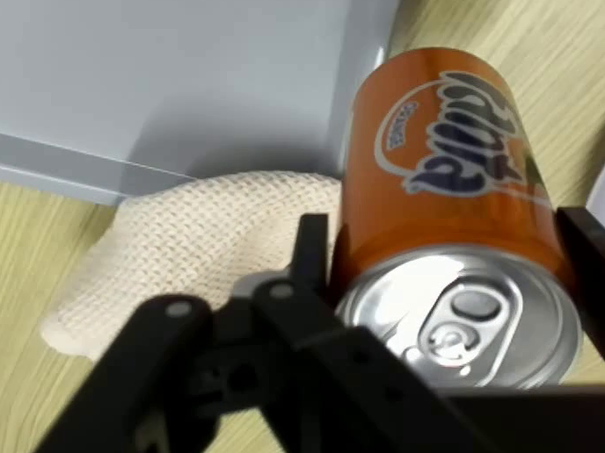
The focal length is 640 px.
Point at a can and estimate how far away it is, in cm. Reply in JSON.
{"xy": [453, 269], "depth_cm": 13.0}
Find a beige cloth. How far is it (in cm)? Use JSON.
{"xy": [199, 234], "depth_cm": 28.9}
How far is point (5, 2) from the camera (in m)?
0.295
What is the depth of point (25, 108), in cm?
33.0
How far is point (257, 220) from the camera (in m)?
0.294
